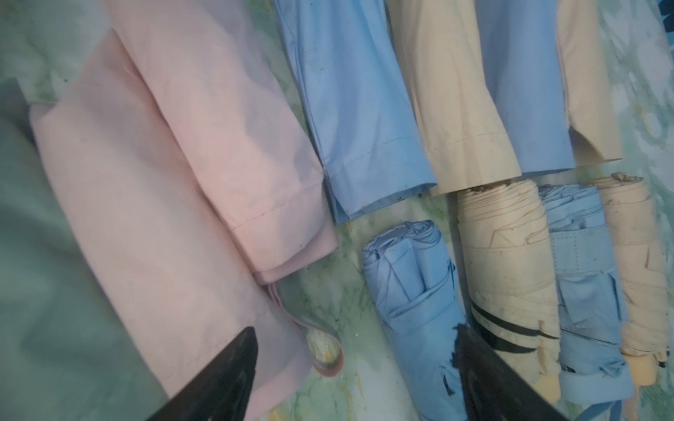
Prompt: tool tip to the light blue sleeve near 359,113, in tool frame
Response: Right 0.5 cm / up 7.3 cm / forward 7.9 cm.

Prompt: What is the current distance between the fingertips and the light blue umbrella near 410,271?
Response: Roughly 6.0 cm.

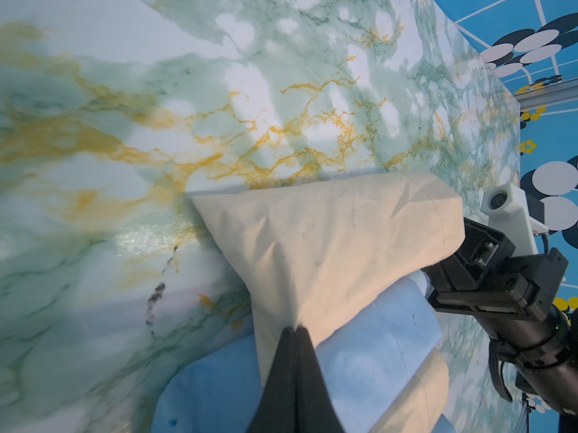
Prompt: tool tip to the beige sleeve near 414,412, in tool frame
Response: Right 7.8 cm / down 8.8 cm / forward 1.7 cm.

